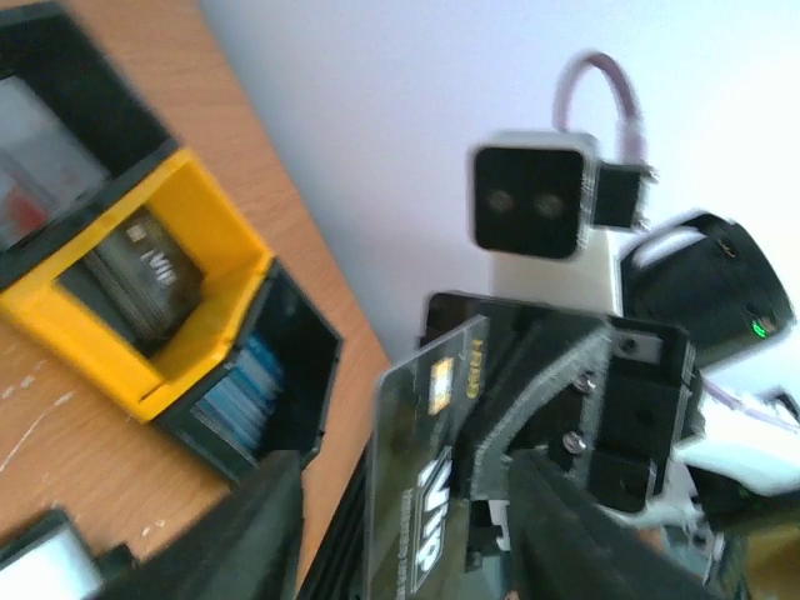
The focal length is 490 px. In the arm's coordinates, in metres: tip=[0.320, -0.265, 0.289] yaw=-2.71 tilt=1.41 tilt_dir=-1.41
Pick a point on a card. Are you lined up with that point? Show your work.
Card: pixel (419, 480)
Spot straight below the gripper: (397, 482)
Error right in the picture ≈ 0.010 m
Error up in the picture ≈ 0.004 m
Picture right, in the arm's axes = (cos(yaw), sin(yaw)) = (cos(-2.71), sin(-2.71)) = (-0.908, -0.418)
Picture up, in the arm's axes = (-sin(yaw), cos(yaw)) = (0.418, -0.908)
Move = error right × picture right + error up × picture up = 0.010 × (-0.908, -0.418) + 0.004 × (0.418, -0.908) = (-0.007, -0.008) m
Target = tip + move = (0.320, -0.265) + (-0.007, -0.008) = (0.313, -0.273) m
Distance to move = √((-0.007)² + (-0.008)²) = 0.011 m
Lined up (within 0.02 m)? 0.011 < 0.02, so yes
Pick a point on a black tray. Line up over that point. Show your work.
Black tray: pixel (256, 389)
Spot straight below the gripper: (397, 482)
Error right in the picture ≈ 0.170 m, after correcting for the viewing angle (in raw pixels, the point is left of the landing spot)
Error up in the picture ≈ 0.230 m
Picture right, in the arm's axes = (cos(yaw), sin(yaw)) = (cos(-2.71), sin(-2.71)) = (-0.908, -0.418)
Picture up, in the arm's axes = (-sin(yaw), cos(yaw)) = (0.418, -0.908)
Move = error right × picture right + error up × picture up = 0.170 × (-0.908, -0.418) + 0.230 × (0.418, -0.908) = (-0.058, -0.280) m
Target = tip + move = (0.320, -0.265) + (-0.058, -0.280) = (0.262, -0.545) m
Distance to move = √((-0.058)² + (-0.280)²) = 0.286 m
Lined up before the move (within 0.02 m)? 0.286 ≥ 0.02, so no
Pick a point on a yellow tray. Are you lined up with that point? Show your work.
Yellow tray: pixel (189, 281)
Spot straight below the gripper: (397, 482)
Error right in the picture ≈ 0.067 m, after correcting for the viewing angle (in raw pixels, the point is left of the landing spot)
Error up in the picture ≈ 0.283 m
Picture right, in the arm's axes = (cos(yaw), sin(yaw)) = (cos(-2.71), sin(-2.71)) = (-0.908, -0.418)
Picture up, in the arm's axes = (-sin(yaw), cos(yaw)) = (0.418, -0.908)
Move = error right × picture right + error up × picture up = 0.067 × (-0.908, -0.418) + 0.283 × (0.418, -0.908) = (0.057, -0.285) m
Target = tip + move = (0.320, -0.265) + (0.057, -0.285) = (0.377, -0.550) m
Distance to move = √(0.057² + (-0.285)²) = 0.291 m
Lined up (within 0.02 m)? 0.291 ≥ 0.02, so no
